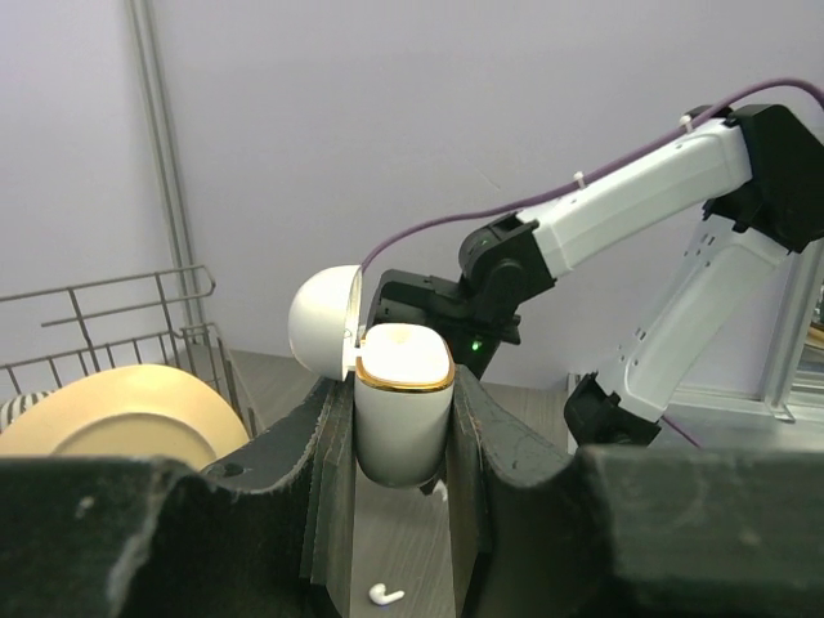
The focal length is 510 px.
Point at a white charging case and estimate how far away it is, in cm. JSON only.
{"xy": [402, 363], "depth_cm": 11.2}
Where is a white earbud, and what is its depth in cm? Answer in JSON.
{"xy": [379, 598], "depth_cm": 45.4}
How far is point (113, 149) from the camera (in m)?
0.801
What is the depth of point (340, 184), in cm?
82.3
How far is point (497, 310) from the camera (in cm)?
41.5
